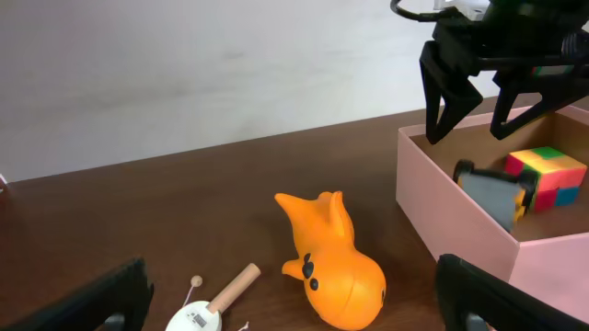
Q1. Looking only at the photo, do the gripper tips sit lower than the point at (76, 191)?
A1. yes

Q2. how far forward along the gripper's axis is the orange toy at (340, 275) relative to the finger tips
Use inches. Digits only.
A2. 3.7

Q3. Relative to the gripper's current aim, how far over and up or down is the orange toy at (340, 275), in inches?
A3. 1.3 right, 3.9 down

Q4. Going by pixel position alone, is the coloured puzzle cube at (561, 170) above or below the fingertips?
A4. above

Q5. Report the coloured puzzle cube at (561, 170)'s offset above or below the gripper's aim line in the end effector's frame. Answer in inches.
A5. 2.6 down

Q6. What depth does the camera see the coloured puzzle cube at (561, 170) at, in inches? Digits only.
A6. 12.0

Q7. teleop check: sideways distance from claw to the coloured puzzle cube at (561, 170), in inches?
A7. 10.8 right

